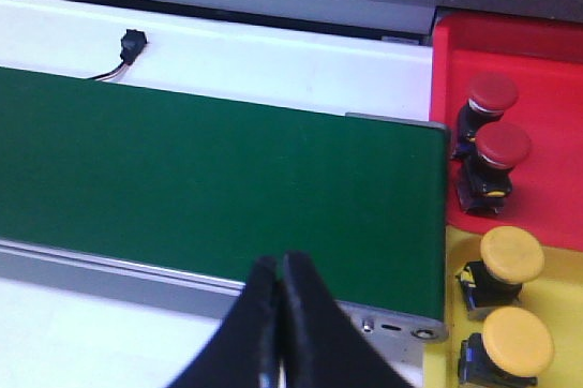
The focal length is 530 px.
Query: Do you know how wide the red button seen at (503, 143) is (millimetres)? A rough figure will do.
Result: 35 mm wide.
Query: What's the distance from my viewpoint to the yellow tray seen at (577, 295) (millimetres)? A rough figure will do.
Result: It's about 386 mm away.
Query: Does the red button seen at (503, 143) or the red tray seen at (565, 68) sit farther from the camera?
Result: The red tray is further away.
